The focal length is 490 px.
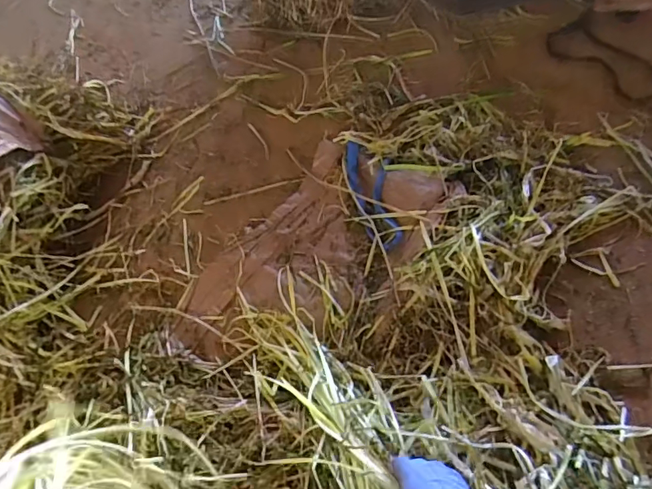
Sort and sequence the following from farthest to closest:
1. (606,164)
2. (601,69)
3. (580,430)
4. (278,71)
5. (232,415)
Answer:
(278,71)
(601,69)
(606,164)
(232,415)
(580,430)

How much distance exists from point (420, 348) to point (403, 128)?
0.493m

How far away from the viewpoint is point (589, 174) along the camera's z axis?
862 mm

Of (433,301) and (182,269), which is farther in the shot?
(182,269)

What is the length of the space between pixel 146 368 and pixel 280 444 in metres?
0.292

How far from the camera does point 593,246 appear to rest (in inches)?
31.44

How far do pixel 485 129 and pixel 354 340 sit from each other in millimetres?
492

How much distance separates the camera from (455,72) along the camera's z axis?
1.086 m

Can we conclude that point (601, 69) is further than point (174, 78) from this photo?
No

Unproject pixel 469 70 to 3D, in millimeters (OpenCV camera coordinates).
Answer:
(321, -388, 1081)

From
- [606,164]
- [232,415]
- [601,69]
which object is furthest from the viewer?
[601,69]

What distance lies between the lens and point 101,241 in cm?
105.6

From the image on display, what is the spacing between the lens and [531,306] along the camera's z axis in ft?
2.499

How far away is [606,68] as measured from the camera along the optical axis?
38.29 inches

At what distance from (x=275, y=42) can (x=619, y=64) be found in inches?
32.25

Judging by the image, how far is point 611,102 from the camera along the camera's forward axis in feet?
3.038

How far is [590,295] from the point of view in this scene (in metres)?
0.753

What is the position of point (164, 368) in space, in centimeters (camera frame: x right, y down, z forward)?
(-26.7, 20.6, 83.1)

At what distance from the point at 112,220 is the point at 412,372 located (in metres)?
0.719

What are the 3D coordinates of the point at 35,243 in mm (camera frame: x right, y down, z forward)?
(-539, -2, 946)

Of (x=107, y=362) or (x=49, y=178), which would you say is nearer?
(x=107, y=362)

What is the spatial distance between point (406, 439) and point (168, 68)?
1.124 meters

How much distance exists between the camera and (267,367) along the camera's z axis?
79.9 centimetres
